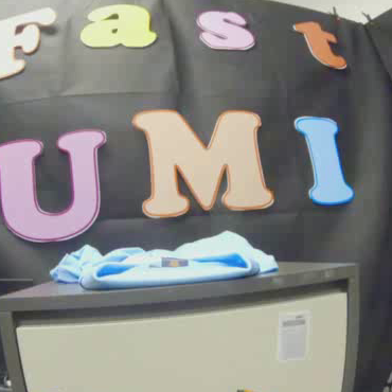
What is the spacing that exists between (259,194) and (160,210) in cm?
24.7

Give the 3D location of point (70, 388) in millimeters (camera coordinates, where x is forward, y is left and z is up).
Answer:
(209, 92, -162)

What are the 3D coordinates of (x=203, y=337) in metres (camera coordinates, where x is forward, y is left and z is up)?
(0.243, -0.007, -0.122)

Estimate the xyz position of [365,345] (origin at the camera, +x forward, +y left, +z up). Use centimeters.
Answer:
(84.3, -51.7, -46.9)

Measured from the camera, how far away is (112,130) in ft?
2.660

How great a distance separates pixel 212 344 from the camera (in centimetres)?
24.4

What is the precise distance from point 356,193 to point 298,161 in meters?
0.206

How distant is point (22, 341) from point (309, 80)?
104.1 cm

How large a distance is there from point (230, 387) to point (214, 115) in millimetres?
759

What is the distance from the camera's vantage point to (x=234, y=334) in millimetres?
250

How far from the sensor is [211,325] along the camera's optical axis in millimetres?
247

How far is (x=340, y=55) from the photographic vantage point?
104.4cm

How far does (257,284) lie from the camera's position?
0.855 feet

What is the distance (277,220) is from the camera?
0.855 m

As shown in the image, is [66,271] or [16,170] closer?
[66,271]

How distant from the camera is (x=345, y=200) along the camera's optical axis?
0.909 meters

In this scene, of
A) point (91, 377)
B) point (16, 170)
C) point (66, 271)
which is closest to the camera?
point (91, 377)

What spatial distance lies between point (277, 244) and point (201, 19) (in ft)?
2.645

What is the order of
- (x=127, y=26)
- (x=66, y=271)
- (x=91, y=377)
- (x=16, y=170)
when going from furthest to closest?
(x=127, y=26) → (x=16, y=170) → (x=66, y=271) → (x=91, y=377)

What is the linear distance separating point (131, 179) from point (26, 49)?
0.543 metres

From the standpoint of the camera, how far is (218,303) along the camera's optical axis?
25.4 centimetres

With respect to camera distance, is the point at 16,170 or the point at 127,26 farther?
the point at 127,26
